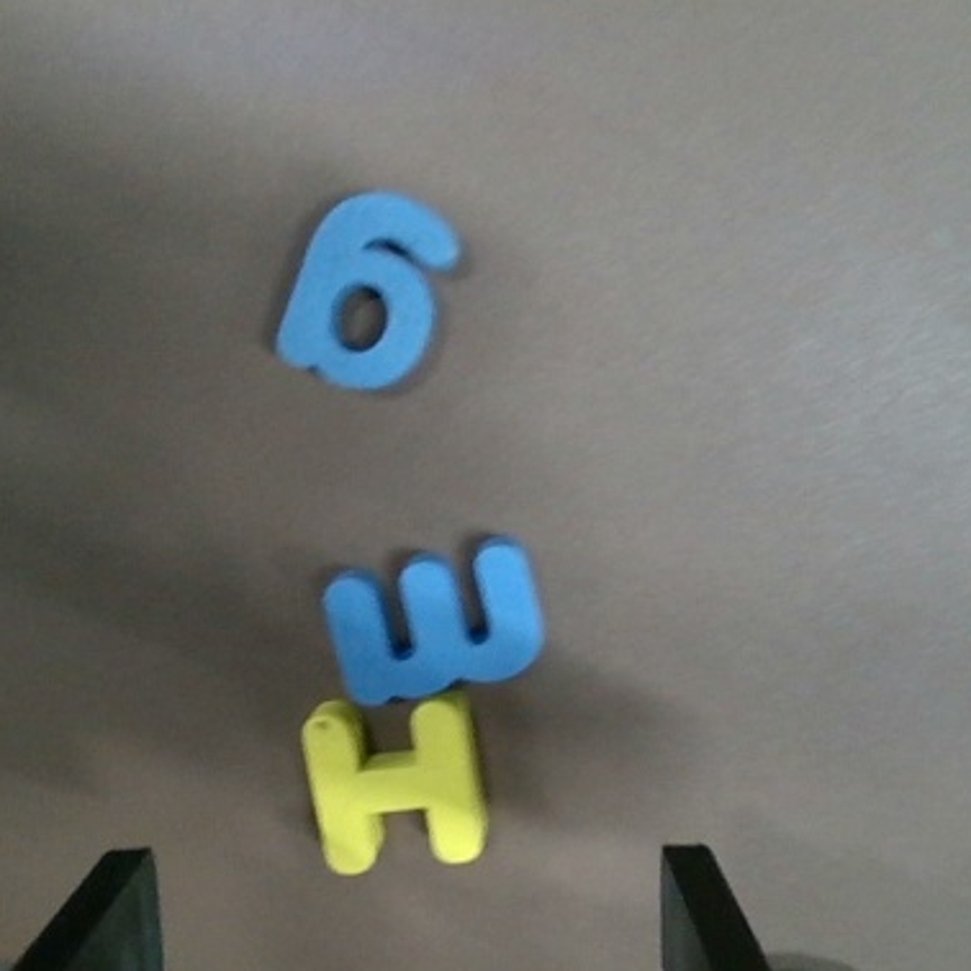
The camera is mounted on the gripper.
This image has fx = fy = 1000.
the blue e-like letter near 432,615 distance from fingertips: 43 millimeters
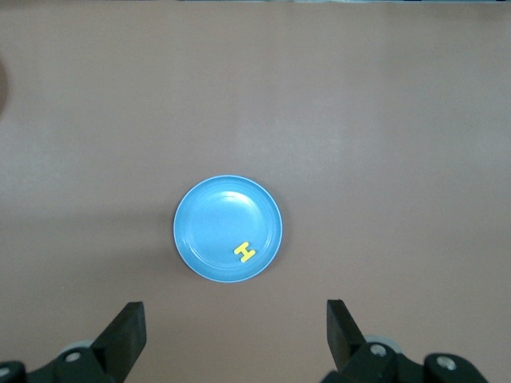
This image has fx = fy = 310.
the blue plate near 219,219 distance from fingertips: 418 millimeters
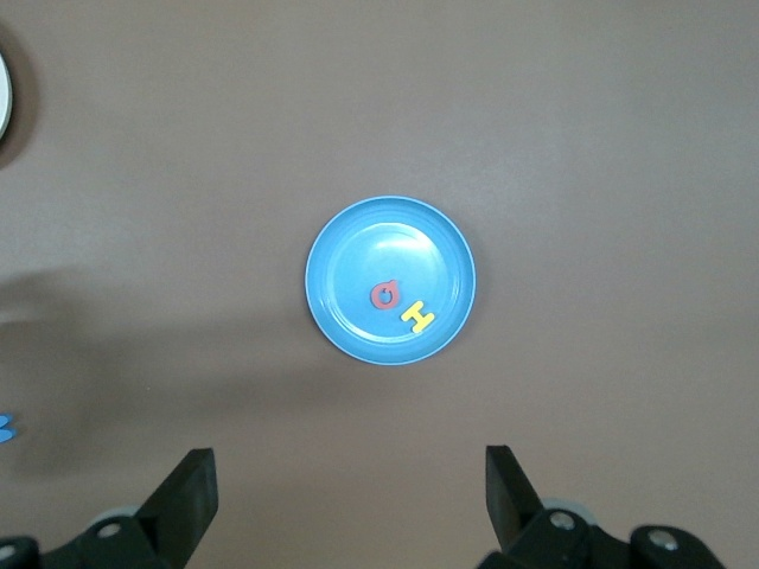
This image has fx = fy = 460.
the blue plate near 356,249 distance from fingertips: 396 millimeters
